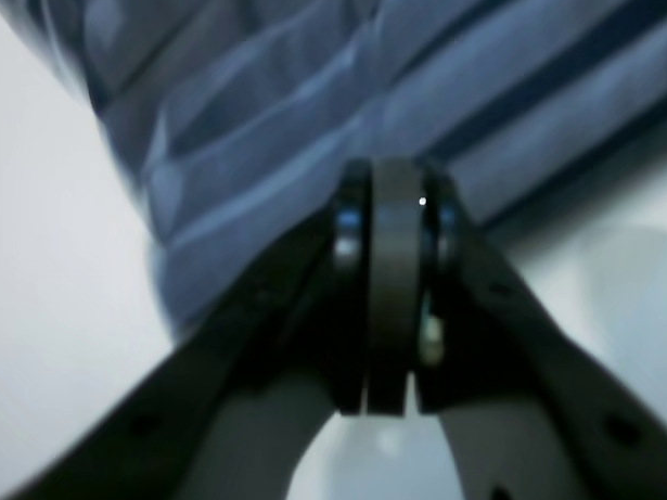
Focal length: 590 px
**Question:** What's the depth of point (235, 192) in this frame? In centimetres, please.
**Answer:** approx. 24.3 cm

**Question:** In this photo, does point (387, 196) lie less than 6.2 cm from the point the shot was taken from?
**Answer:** no

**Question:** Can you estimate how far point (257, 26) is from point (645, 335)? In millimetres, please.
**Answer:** approx. 181 mm

